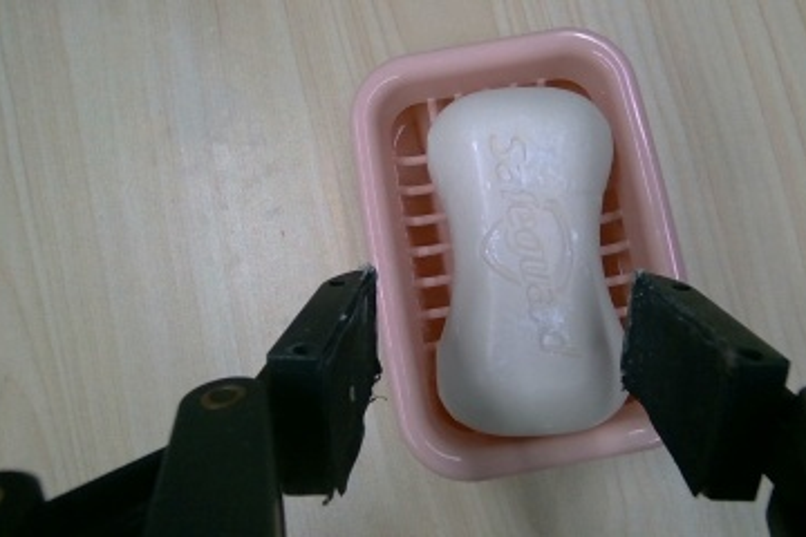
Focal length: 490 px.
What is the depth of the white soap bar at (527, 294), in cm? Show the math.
True span: about 9.1 cm
Edge pixels: (519, 87), (533, 434)
Span in the image = sqrt((533 - 519)^2 + (434 - 87)^2) = 347 px
Depth = focal length * true span / span in the image = 490 * 9.1 / 347 = 12.9 cm
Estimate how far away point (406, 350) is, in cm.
13.4
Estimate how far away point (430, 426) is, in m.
0.132
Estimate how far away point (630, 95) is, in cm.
14.2
